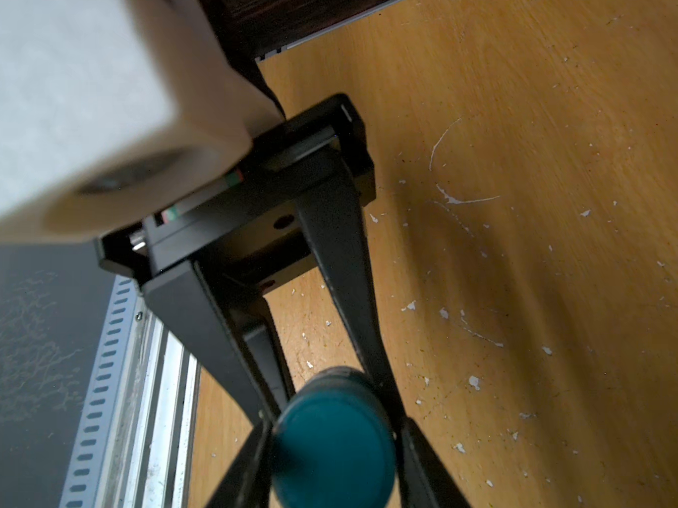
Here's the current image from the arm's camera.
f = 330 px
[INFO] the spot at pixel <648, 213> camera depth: 25 centimeters
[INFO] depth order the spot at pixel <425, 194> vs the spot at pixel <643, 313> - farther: the spot at pixel <425, 194>
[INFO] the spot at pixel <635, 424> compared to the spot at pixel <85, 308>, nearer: the spot at pixel <635, 424>
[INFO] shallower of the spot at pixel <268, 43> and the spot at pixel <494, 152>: the spot at pixel <494, 152>
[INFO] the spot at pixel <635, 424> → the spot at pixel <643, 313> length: 7 centimeters
